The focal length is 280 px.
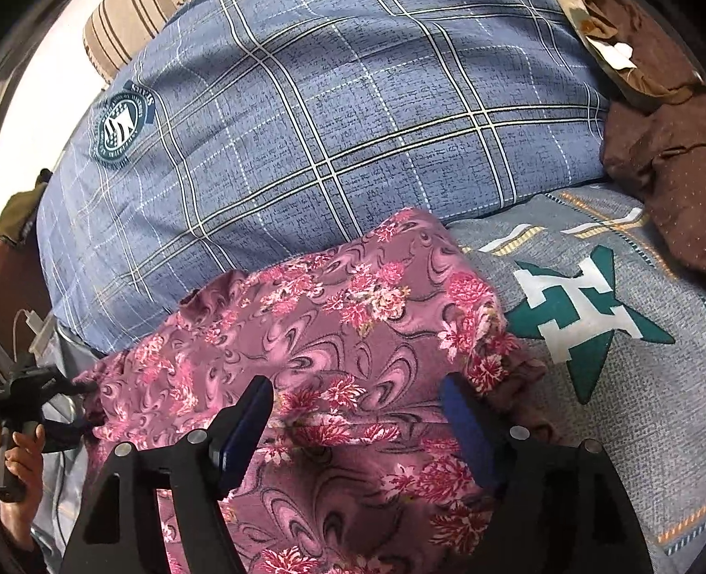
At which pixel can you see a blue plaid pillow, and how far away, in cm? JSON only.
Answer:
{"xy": [326, 127], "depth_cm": 23.2}

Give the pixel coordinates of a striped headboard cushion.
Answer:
(120, 26)

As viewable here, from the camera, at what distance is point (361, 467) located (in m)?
0.094

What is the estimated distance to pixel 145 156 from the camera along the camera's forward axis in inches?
10.26

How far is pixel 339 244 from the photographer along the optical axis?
10.80 inches

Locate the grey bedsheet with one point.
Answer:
(647, 425)

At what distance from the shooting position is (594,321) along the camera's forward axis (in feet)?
0.316

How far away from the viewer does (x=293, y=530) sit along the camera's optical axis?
0.077 meters

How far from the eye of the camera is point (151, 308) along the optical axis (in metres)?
0.332

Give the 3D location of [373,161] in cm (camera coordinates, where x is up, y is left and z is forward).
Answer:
(11.4, -1.8, 23.8)

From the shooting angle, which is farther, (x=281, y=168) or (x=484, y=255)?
(x=281, y=168)

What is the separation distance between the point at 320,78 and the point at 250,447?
28.7 cm

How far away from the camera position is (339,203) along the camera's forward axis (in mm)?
256

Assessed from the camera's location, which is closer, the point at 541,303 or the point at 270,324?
the point at 541,303

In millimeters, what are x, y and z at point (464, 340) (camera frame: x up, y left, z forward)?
(-23, -48, 114)

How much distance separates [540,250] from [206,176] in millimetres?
316

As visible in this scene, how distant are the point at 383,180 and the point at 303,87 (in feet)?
0.404

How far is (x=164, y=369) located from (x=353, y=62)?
1.068 ft

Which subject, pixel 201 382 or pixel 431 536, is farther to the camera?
pixel 201 382

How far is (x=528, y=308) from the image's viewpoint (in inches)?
4.87
